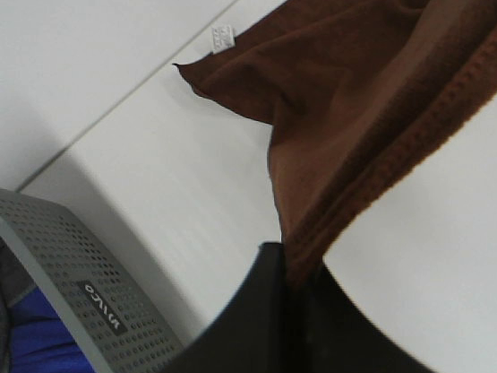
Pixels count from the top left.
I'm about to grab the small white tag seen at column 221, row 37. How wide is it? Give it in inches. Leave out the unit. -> 1.1
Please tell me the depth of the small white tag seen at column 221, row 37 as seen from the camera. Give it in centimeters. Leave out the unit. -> 51.0
